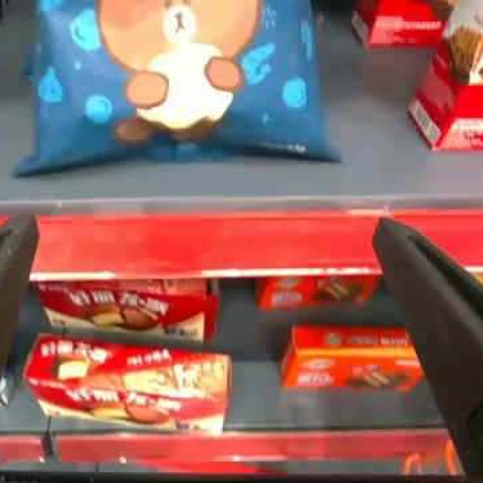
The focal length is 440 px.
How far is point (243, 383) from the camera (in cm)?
60.7
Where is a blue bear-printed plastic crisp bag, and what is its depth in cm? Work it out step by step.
Position in the image: (175, 79)
Endpoints: (34, 87), (318, 74)
Apparent size = √((318 - 34)² + (87 - 74)²) = 284 px
Physical size ≈ 16.0 cm
Depth = focal length × physical size / apparent size = 440 × 16.0 / 284 = 24.8 cm
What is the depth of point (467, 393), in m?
0.08
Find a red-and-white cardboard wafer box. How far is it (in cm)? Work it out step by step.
Position in the image: (145, 387)
Endpoints: (24, 372), (228, 395)
Apparent size = √((228 - 24)² + (395 - 372)²) = 205 px
Physical size ≈ 23.8 cm
Depth = focal length × physical size / apparent size = 440 × 23.8 / 205 = 51.1 cm
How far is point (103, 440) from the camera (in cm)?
56.8
